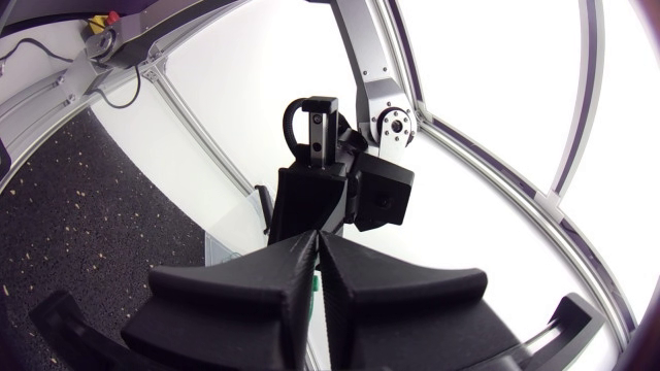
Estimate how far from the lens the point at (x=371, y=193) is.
190 mm
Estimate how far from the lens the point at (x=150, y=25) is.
190 mm
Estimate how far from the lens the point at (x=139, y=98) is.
439 mm
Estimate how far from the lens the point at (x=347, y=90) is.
812 mm
